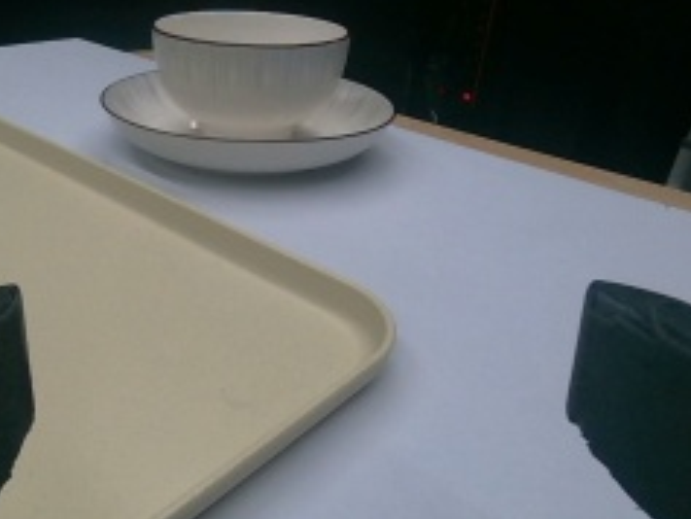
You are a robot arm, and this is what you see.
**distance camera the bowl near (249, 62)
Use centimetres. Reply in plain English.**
The bowl near (249, 62) lies at roughly 33.2 centimetres from the camera.

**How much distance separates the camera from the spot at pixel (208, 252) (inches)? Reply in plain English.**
In this image, the depth of the spot at pixel (208, 252) is roughly 10.7 inches.

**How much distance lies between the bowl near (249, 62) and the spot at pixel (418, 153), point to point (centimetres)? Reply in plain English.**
The actual distance between the bowl near (249, 62) and the spot at pixel (418, 153) is close to 14.3 centimetres.

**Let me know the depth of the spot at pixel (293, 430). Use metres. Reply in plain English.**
The spot at pixel (293, 430) lies at roughly 0.173 metres from the camera.

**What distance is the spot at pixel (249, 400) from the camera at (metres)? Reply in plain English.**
The camera is separated from the spot at pixel (249, 400) by 0.194 metres.

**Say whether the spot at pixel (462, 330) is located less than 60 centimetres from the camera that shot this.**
yes

